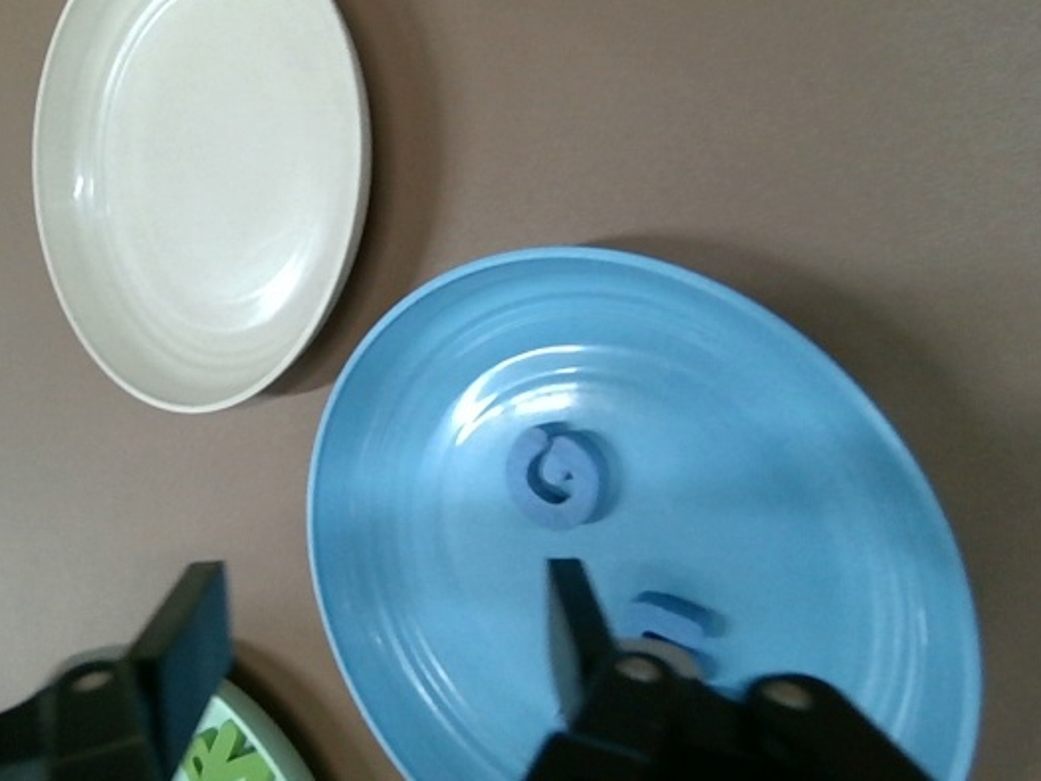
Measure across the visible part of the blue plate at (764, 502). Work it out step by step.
Actual span ≈ 19.3 cm
Edge pixels: (310, 514), (940, 514)
Span in the image = 940 − 310 = 630 px
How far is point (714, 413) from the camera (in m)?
0.211
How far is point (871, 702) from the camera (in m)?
0.190
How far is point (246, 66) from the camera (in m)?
0.304
